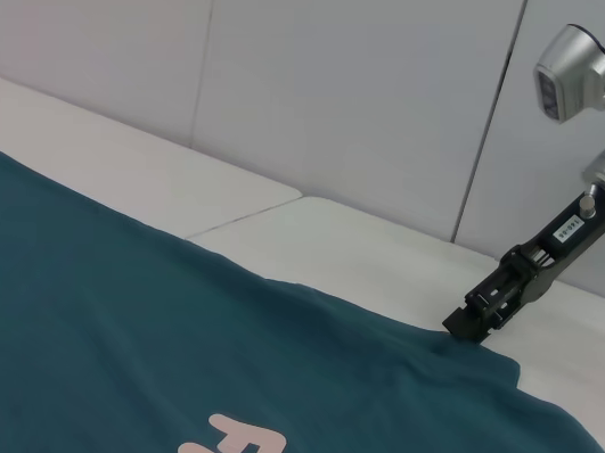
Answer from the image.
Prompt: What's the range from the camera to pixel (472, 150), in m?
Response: 0.783 m

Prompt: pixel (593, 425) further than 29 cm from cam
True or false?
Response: True

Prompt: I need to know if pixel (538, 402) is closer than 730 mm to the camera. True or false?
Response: True

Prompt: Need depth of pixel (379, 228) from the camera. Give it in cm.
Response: 80.4 cm

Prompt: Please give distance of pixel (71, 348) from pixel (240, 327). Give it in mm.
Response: 121 mm

